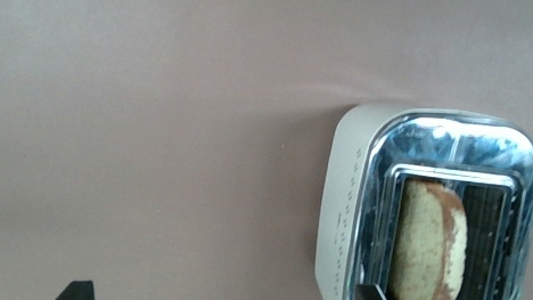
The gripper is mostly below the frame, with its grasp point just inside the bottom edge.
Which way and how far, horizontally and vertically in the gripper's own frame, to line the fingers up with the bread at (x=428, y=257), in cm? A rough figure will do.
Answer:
It's 15 centimeters to the right and 6 centimeters down.
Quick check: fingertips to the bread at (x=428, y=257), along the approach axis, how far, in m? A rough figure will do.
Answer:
0.18 meters ahead.
